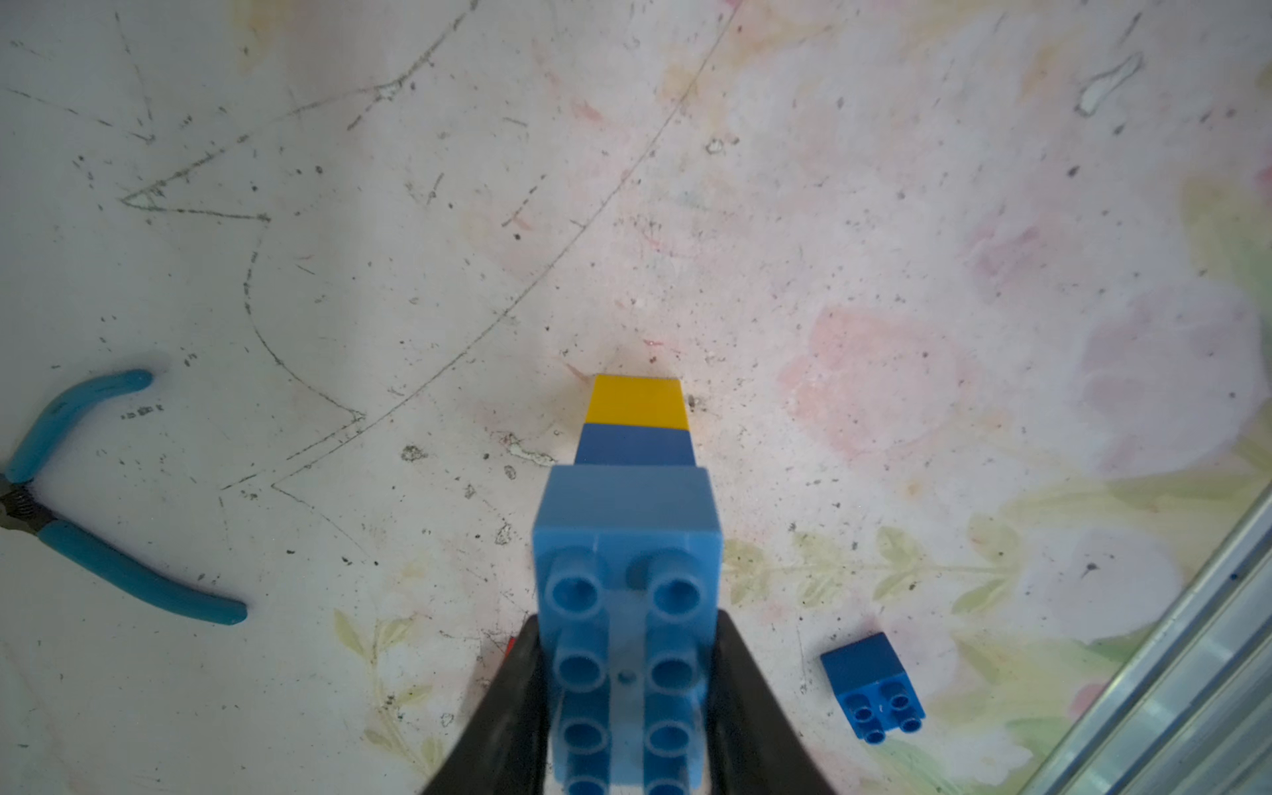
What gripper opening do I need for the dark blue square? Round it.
3 cm

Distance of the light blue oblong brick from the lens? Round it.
7 cm

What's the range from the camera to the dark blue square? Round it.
19 cm

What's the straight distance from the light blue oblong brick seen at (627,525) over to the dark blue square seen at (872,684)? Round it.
19 cm

